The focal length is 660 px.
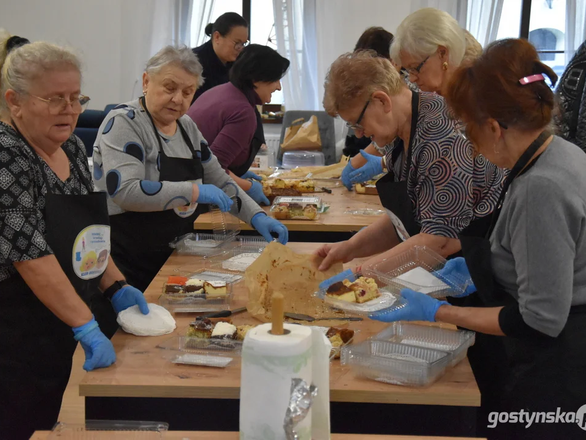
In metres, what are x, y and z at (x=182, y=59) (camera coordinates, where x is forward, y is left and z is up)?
(2.67, 0.45, 0.65)

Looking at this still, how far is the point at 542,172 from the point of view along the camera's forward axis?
4.97 ft

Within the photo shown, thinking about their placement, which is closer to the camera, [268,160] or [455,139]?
[455,139]

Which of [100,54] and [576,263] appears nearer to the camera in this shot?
[576,263]

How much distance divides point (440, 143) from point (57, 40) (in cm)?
125

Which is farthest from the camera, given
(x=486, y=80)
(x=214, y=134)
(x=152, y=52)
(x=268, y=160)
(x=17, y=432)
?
(x=152, y=52)

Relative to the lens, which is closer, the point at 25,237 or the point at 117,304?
the point at 25,237

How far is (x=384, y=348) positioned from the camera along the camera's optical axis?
1.74m

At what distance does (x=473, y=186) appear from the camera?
224 cm

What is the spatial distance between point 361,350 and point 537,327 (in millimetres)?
436

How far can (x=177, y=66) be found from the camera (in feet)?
8.70

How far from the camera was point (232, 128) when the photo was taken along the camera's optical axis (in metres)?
3.65

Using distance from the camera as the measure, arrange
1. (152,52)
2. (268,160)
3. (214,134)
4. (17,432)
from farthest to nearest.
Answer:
1. (152,52)
2. (268,160)
3. (214,134)
4. (17,432)

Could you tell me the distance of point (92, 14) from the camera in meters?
7.82

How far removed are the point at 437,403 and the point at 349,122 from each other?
3.43ft

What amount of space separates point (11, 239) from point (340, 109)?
3.69ft

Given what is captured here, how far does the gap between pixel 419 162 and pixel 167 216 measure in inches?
46.1

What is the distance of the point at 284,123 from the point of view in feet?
24.6

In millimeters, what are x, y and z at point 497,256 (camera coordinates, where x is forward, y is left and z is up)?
(1697, -527, -95)

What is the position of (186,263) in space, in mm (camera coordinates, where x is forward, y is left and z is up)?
(2721, 443, -179)

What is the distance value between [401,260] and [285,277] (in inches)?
15.7

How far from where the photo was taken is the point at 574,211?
4.88 feet

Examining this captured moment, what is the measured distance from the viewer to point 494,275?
173 cm
